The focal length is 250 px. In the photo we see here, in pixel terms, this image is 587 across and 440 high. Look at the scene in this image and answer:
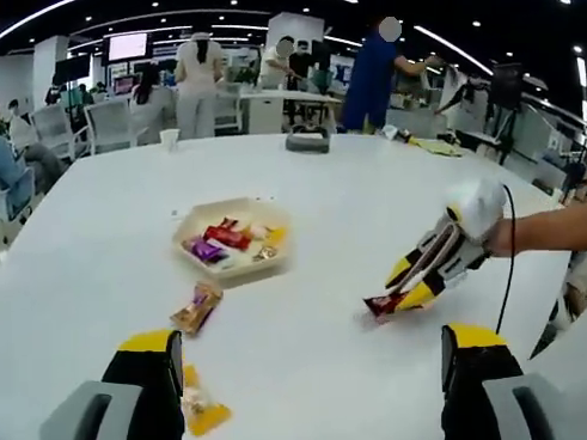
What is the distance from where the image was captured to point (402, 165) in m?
0.899

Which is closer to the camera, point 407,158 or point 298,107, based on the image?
point 407,158

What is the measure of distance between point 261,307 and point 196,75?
212.6cm

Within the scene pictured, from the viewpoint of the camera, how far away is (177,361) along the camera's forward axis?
87 mm

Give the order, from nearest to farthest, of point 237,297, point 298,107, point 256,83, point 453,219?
point 453,219 → point 237,297 → point 256,83 → point 298,107

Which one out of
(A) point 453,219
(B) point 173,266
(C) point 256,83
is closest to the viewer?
(A) point 453,219

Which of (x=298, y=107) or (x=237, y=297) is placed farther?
(x=298, y=107)

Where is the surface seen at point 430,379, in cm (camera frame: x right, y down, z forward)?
(16.8, 20.2, 23.6)

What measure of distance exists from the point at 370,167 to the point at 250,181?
1.374ft

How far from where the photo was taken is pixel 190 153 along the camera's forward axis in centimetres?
82.2

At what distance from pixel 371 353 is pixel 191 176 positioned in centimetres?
61.5

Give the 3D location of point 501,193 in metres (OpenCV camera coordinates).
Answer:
(0.230, -0.028, 0.210)

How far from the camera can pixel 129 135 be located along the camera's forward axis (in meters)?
1.687

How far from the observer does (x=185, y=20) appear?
4.216m

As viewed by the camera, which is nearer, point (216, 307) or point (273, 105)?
point (216, 307)

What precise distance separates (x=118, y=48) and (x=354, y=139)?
101.90 inches

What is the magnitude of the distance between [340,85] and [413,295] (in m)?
5.422

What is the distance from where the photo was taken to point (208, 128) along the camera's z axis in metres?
2.151

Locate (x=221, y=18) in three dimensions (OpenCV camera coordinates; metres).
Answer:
(-1.795, -4.754, 4.444)

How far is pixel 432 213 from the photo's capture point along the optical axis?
597mm

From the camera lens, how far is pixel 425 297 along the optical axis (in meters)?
0.271

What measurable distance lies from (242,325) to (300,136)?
2.480ft

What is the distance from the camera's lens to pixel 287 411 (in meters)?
0.210
